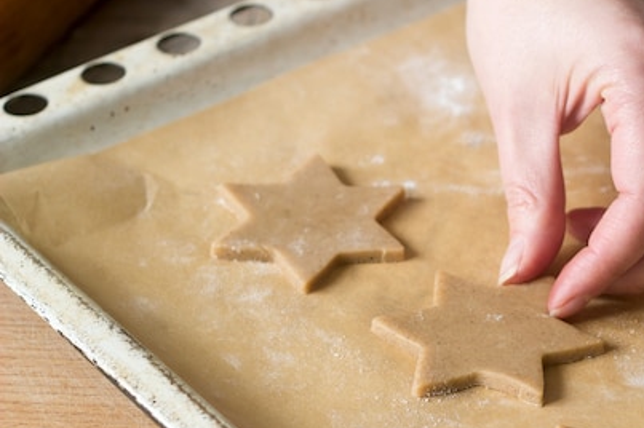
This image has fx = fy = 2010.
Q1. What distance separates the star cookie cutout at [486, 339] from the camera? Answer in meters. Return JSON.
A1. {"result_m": 0.630}

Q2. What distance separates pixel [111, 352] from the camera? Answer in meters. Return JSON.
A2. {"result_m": 0.614}

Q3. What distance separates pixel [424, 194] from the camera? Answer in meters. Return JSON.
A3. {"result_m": 0.693}

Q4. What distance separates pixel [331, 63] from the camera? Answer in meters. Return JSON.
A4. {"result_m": 0.752}

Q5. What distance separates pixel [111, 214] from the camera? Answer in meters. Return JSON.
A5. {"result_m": 0.675}

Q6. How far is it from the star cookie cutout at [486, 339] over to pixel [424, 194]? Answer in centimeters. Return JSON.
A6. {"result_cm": 8.2}

